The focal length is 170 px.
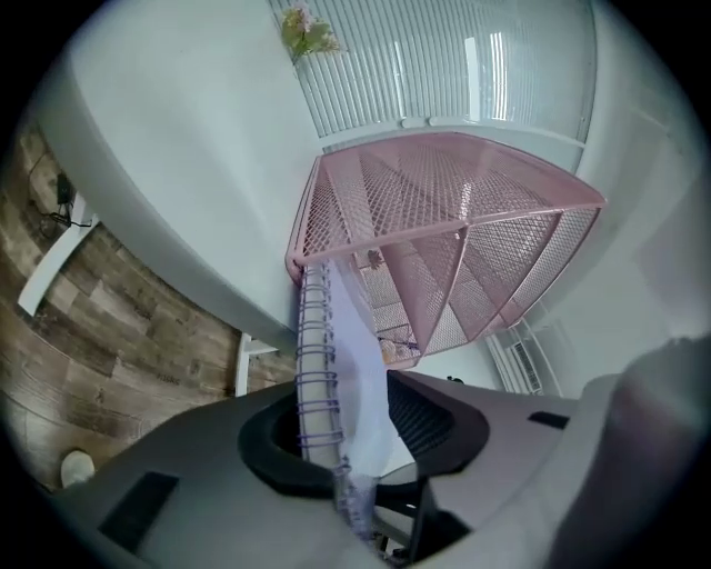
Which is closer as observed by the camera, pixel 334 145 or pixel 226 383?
pixel 334 145

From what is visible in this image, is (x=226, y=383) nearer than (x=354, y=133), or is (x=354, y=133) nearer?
(x=354, y=133)

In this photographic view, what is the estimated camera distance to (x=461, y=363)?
8.817 feet

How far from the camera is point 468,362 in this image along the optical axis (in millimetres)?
2680

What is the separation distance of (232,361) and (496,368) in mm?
3951

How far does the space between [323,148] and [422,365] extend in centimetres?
327.4

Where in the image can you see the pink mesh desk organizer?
(444, 233)

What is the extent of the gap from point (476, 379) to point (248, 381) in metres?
3.472

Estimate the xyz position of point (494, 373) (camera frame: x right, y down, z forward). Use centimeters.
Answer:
(260.6, 164.9, 245.4)

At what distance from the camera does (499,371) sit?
7.608ft

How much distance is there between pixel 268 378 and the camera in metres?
0.958

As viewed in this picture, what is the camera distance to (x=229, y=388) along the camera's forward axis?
648 mm

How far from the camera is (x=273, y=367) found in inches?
41.57

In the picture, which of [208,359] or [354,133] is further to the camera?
[208,359]

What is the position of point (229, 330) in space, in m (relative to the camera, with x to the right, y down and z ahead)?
(-0.713, 0.239, 0.780)

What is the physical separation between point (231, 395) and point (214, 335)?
1.044 feet

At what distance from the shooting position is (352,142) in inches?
17.12

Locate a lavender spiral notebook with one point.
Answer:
(357, 366)

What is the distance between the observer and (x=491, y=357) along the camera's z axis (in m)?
2.639
